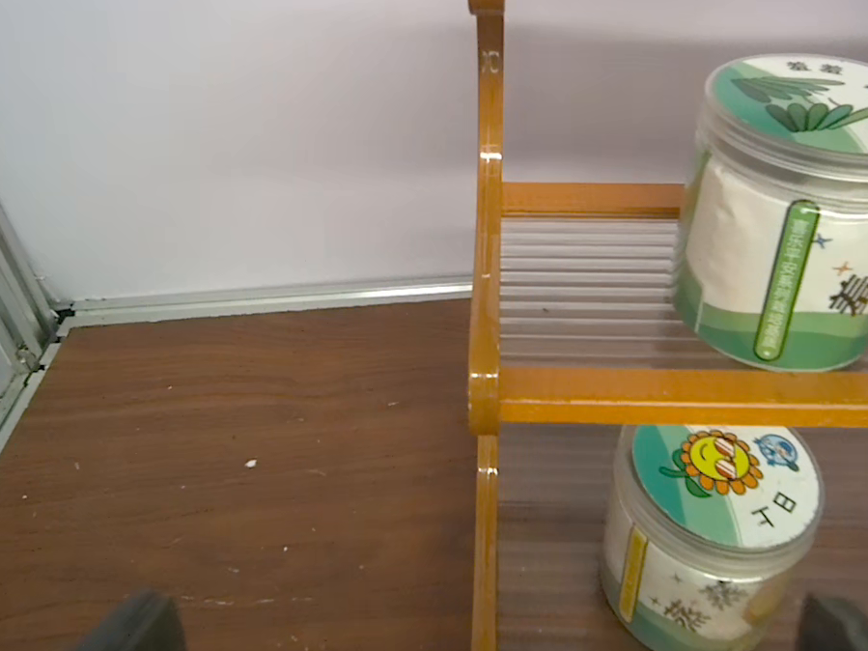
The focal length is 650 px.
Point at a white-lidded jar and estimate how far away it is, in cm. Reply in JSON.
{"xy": [828, 142], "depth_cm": 20.3}
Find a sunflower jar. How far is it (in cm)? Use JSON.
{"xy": [719, 499], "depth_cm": 26.0}
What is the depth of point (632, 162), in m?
0.508
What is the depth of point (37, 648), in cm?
32.1
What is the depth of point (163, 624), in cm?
9.0
